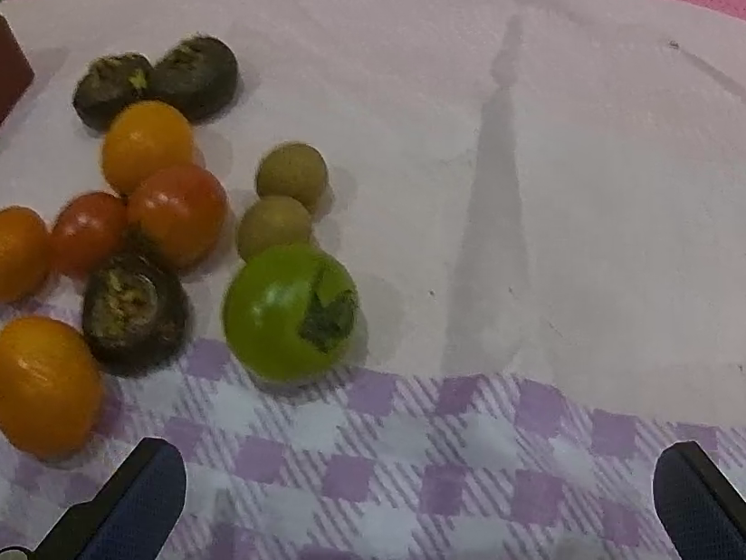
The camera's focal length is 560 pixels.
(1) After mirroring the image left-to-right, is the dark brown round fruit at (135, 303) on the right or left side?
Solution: right
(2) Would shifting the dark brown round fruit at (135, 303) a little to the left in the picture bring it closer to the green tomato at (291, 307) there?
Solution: no
